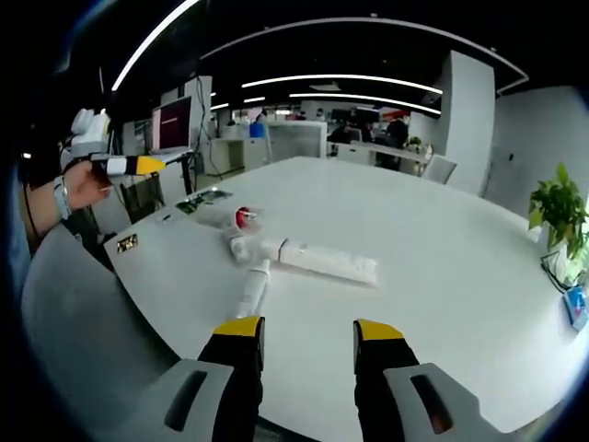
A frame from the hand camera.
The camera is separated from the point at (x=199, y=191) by 0.596 m.
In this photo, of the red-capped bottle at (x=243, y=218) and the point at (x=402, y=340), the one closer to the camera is the point at (x=402, y=340).
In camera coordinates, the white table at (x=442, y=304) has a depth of 0.225 m.
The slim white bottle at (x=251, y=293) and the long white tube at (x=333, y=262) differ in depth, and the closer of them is the slim white bottle.
